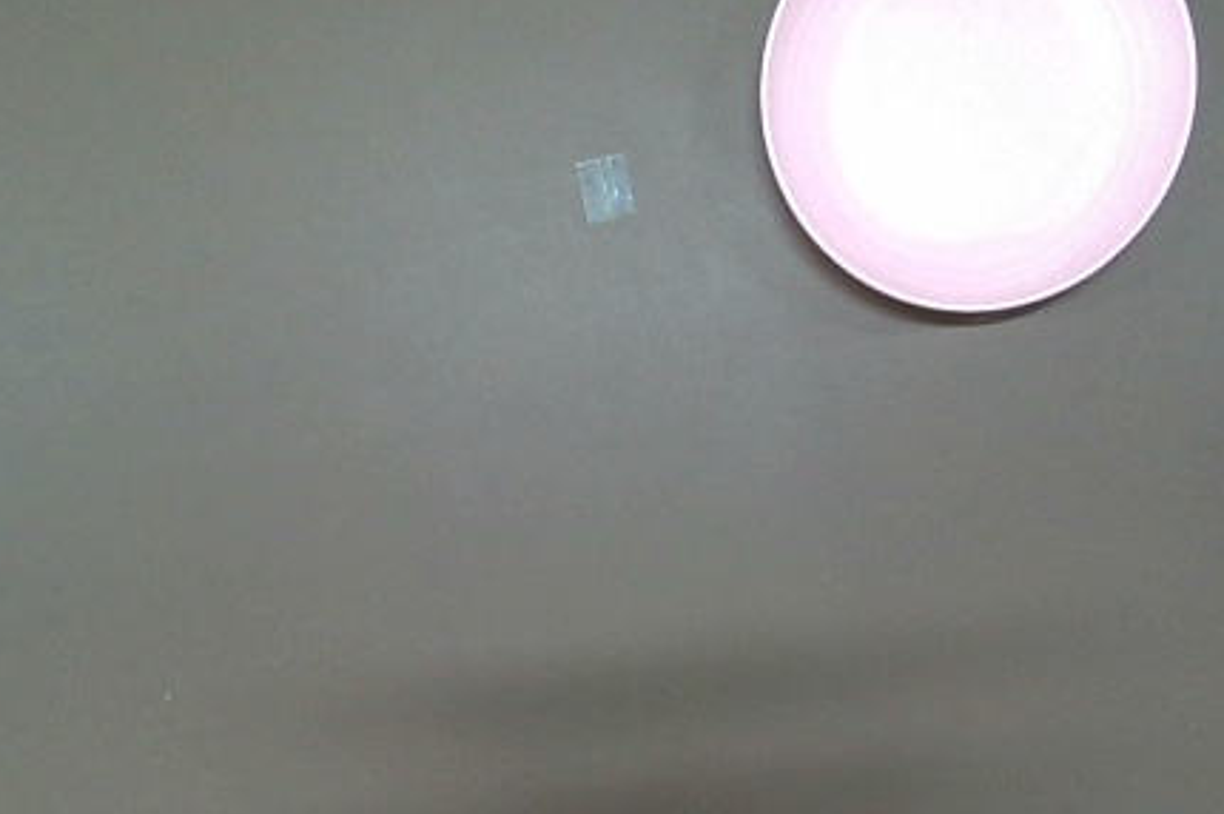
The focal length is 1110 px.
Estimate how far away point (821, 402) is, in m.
0.545
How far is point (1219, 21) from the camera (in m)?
0.510
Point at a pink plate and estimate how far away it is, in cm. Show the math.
Position in the image: (983, 38)
Endpoints: (761, 96), (1194, 96)
Span in pixels = 1194 − 761 = 433 px
Actual span ≈ 19.7 cm
Distance from the camera = focal length × actual span ÷ span in pixels = 1110 × 19.7 ÷ 433 = 50.5 cm
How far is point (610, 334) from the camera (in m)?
0.545
